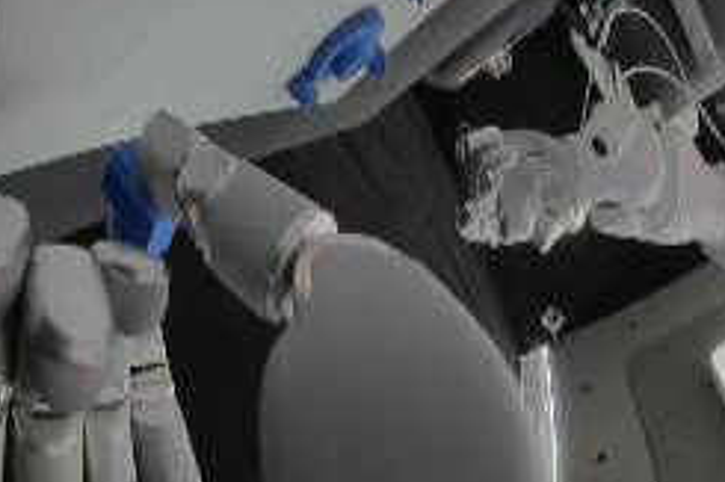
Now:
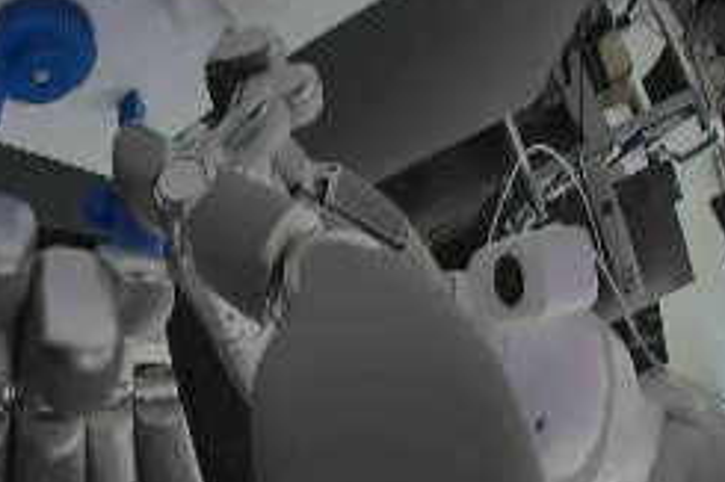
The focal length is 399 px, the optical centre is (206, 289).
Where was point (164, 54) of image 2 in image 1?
[402, 14]
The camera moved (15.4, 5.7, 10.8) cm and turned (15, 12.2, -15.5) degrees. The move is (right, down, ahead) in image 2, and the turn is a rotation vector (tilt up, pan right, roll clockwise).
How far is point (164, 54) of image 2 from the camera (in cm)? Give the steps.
Match in image 1: (402, 14)
Lens distortion: too large to triangulate
Depth ≈ 23.1 cm
